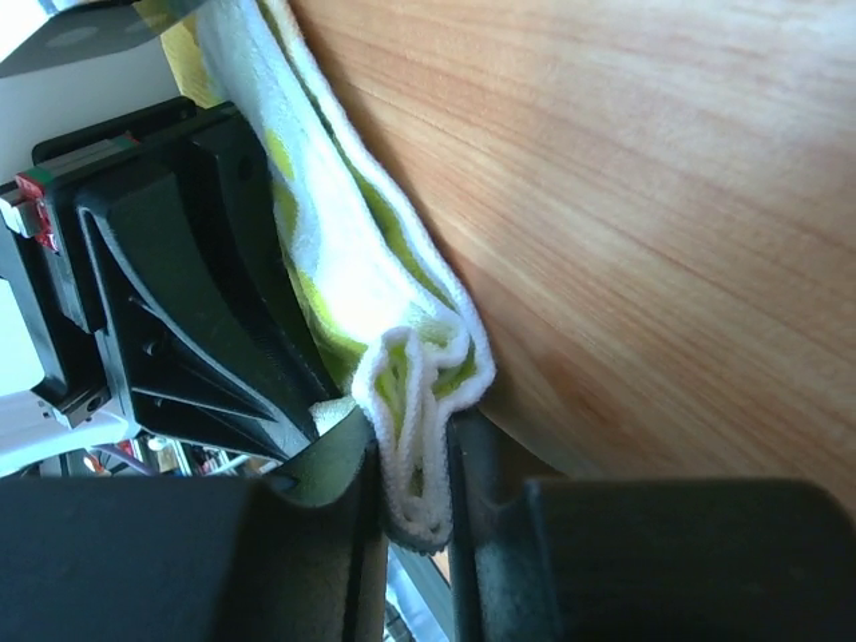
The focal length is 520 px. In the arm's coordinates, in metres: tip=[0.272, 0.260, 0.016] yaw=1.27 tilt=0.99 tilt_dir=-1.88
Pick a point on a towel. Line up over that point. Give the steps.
Towel: pixel (355, 217)
Going straight down, the gripper lands at: (437, 378)
Offset right in the image: about -0.022 m
Offset up in the image: about 0.049 m
Image right, in the arm's axes = (cos(yaw), sin(yaw)) = (cos(1.27), sin(1.27)) = (0.296, 0.955)
Image up, in the arm's axes = (-sin(yaw), cos(yaw)) = (-0.955, 0.296)
Move = offset right * image right + offset up * image up = -0.022 * (0.296, 0.955) + 0.049 * (-0.955, 0.296) = (-0.053, -0.007) m
New position = tip + move = (0.272, 0.260) + (-0.053, -0.007) = (0.219, 0.253) m
Distance to move = sqrt((-0.053)^2 + (-0.007)^2) = 0.053 m
Already lined up (within 0.02 m)? 0.053 >= 0.02, so no
